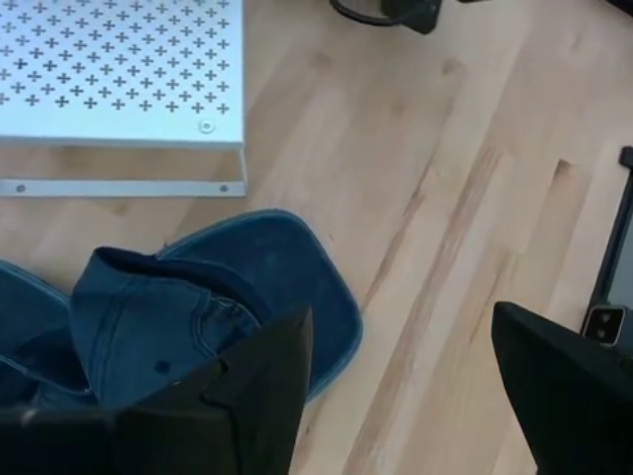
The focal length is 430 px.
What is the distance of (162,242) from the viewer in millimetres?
409

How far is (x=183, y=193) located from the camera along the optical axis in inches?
16.47

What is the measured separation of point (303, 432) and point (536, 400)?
1.135 ft

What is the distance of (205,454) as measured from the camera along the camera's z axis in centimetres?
5.2

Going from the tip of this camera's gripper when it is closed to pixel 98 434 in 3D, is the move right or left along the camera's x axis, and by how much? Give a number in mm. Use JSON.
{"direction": "left", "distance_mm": 40}

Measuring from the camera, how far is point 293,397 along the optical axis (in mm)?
88

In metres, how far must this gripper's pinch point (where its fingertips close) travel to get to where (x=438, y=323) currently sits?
0.34

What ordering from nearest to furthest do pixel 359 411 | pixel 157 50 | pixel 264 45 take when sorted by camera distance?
pixel 157 50 → pixel 359 411 → pixel 264 45

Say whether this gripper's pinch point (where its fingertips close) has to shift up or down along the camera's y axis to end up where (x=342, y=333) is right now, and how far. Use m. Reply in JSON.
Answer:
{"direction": "down", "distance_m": 0.067}

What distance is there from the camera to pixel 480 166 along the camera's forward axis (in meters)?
0.47

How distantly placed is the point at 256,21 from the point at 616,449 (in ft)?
1.63

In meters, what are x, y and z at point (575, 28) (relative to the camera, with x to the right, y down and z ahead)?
(0.340, -0.275, 0.527)

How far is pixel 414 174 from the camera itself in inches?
17.83

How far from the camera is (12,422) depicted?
0.125ft

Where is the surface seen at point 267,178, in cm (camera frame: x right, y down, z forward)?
(-4.8, -5.8, 43.2)

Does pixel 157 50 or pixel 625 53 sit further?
pixel 625 53

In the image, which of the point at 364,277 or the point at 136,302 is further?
the point at 364,277

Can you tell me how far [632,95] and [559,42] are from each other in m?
0.12

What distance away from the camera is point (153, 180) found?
0.42 metres

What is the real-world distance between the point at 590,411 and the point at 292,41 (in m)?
0.47

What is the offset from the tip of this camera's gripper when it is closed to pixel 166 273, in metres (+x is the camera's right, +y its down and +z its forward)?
(-0.136, 0.008, 0.235)

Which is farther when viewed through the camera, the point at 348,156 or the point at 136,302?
the point at 348,156

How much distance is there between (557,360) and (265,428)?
5.3 cm

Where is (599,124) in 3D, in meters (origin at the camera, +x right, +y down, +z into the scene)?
(0.354, -0.142, 0.499)

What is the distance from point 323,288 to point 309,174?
117 mm

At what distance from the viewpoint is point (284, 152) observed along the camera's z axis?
0.44m

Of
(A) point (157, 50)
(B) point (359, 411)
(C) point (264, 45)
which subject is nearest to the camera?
(A) point (157, 50)
